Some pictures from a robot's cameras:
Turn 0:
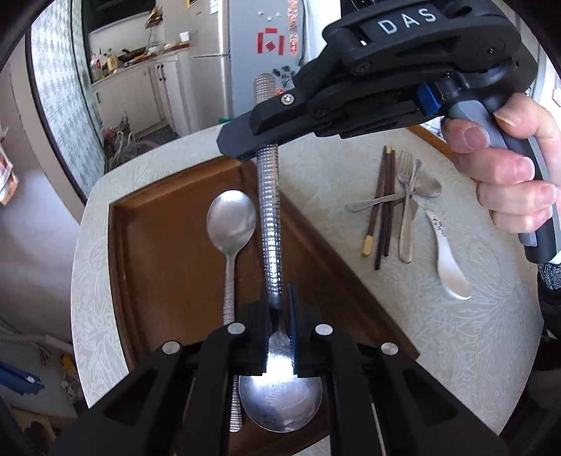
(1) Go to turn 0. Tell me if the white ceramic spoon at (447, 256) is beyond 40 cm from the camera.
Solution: No.
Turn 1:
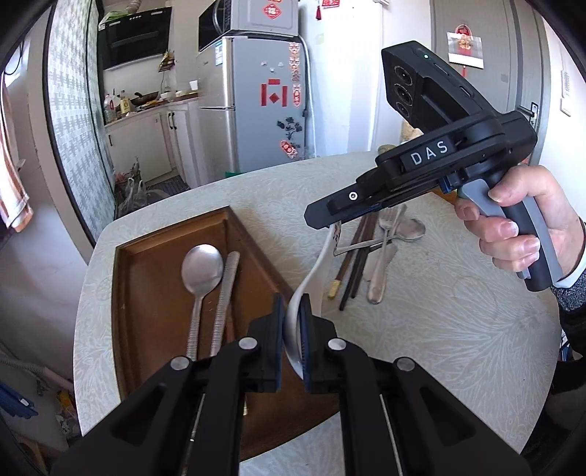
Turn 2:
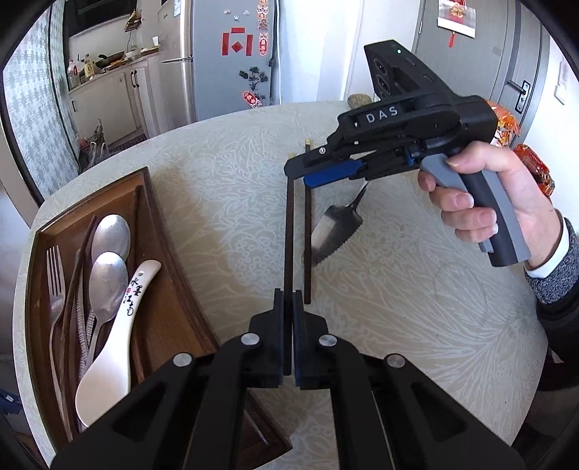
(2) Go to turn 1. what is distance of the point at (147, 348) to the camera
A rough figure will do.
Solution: 16 cm.
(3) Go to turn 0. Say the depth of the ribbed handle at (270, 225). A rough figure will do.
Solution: 10 cm.
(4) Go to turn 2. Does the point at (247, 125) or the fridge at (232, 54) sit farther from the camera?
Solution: The fridge at (232, 54).
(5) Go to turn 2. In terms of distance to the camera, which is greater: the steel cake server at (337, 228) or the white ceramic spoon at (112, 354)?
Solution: The steel cake server.
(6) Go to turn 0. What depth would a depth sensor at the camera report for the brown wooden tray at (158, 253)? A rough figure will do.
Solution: 18 cm.
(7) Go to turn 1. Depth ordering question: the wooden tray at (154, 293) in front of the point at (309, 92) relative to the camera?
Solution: Yes.
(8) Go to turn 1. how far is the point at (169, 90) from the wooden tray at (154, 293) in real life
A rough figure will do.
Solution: 237 cm.
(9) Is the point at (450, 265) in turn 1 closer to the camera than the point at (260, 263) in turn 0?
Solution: No.
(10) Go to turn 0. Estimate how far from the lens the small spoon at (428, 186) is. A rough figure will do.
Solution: 26 cm.
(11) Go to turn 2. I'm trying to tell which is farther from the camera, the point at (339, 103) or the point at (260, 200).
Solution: The point at (339, 103).
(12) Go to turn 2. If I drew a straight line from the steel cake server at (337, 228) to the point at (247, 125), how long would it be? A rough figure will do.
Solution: 25 cm.
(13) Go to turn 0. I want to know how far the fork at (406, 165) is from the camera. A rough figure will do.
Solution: 29 cm.
